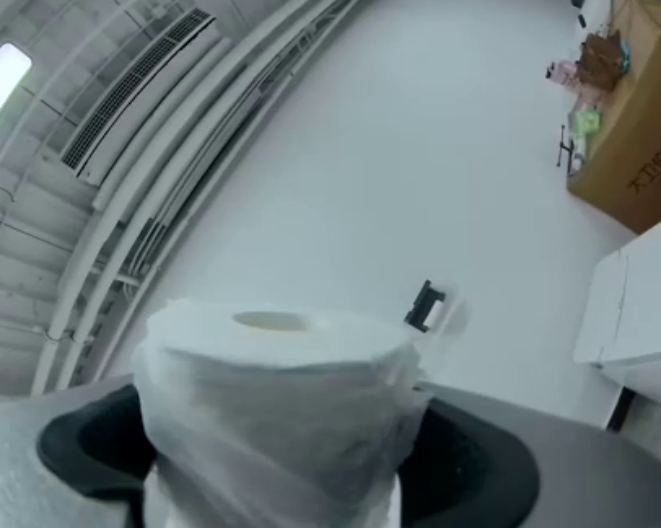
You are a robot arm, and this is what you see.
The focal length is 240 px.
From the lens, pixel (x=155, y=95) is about 109 cm away.
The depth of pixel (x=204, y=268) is 146 cm.
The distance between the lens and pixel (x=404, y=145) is 135 cm.
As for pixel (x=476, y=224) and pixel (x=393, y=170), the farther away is pixel (x=393, y=170).
